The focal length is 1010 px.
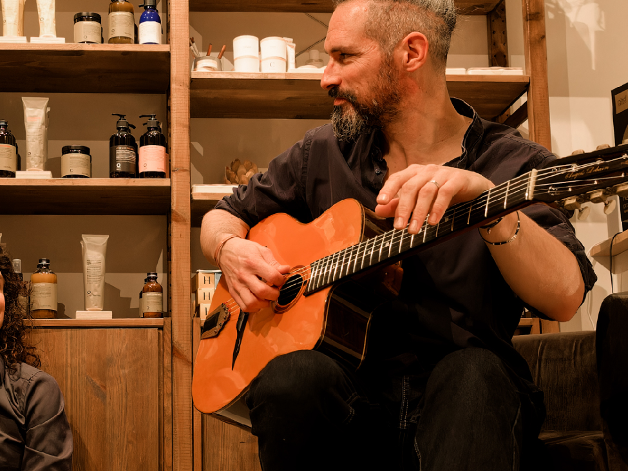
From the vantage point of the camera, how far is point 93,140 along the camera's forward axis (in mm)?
3269

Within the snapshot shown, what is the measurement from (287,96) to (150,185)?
0.58 meters

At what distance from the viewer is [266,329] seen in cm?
168

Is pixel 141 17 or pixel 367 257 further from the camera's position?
pixel 141 17

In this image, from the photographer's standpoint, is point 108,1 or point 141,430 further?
point 108,1

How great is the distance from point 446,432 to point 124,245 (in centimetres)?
206

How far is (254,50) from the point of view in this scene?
3085 mm

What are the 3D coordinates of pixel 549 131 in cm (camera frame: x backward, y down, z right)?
(-308, -30, 67)

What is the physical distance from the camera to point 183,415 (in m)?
2.73

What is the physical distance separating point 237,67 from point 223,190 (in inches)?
16.0

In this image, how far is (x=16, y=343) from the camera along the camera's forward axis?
2521 mm

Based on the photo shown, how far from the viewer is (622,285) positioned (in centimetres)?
332

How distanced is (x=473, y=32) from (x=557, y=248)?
7.05 feet

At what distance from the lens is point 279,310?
66.2 inches

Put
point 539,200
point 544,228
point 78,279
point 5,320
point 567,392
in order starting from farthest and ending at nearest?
point 78,279 → point 5,320 → point 567,392 → point 544,228 → point 539,200

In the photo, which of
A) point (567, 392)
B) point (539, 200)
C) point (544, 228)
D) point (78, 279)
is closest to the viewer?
point (539, 200)

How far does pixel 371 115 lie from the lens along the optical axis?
6.11 ft

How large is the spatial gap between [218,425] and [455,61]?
1552 mm

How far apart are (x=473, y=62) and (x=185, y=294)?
4.55 ft

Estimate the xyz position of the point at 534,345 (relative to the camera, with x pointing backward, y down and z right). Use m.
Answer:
(-2.13, 0.22, 0.44)

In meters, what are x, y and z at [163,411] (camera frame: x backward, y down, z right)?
(-2.74, 0.48, -0.41)

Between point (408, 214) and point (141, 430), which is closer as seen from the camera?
point (408, 214)

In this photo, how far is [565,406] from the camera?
6.74ft
